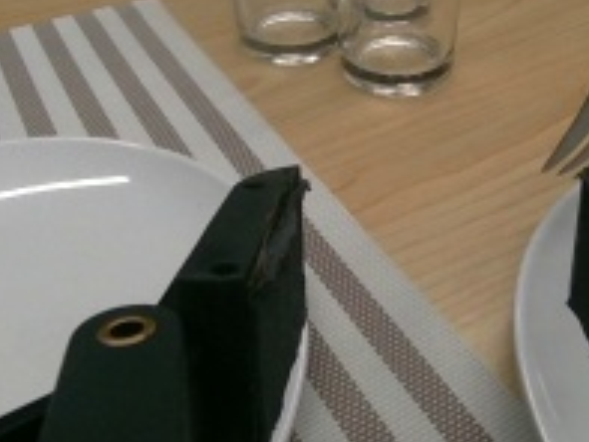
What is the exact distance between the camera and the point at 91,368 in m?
0.065

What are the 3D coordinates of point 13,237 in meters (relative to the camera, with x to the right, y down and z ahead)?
(-0.103, 0.006, 0.257)

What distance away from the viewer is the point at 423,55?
0.338m

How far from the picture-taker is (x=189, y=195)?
0.269 meters

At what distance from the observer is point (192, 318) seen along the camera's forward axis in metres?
0.075

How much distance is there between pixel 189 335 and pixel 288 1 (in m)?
0.322

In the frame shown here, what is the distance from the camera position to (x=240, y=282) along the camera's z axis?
0.073m

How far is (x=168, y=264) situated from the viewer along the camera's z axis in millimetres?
254

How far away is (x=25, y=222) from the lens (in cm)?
26.4

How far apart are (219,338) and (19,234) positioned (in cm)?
20.6

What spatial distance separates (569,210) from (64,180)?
0.679ft

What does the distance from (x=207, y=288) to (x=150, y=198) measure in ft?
0.685

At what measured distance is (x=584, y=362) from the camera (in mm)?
210

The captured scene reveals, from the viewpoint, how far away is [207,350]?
7.6cm

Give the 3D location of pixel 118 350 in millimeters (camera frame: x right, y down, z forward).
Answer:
(-17, 13, 68)

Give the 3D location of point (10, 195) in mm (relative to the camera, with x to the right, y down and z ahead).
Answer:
(-111, -11, 273)

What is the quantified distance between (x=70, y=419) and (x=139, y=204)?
0.223 meters
